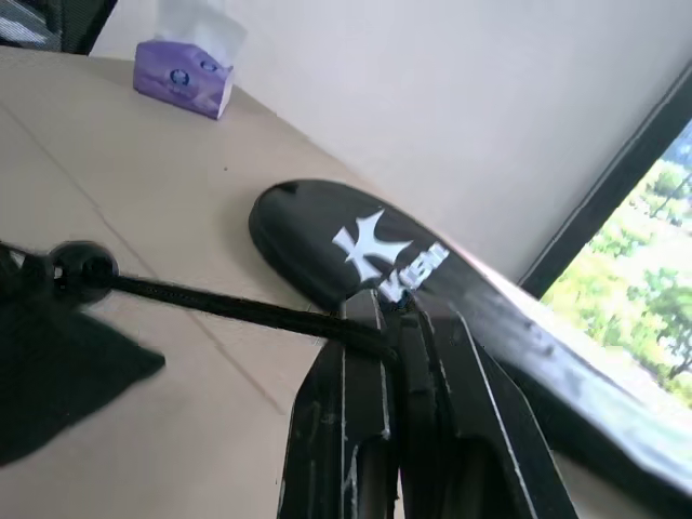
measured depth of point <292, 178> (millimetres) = 564
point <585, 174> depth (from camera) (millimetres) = 837
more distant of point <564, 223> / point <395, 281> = point <564, 223>
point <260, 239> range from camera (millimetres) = 391
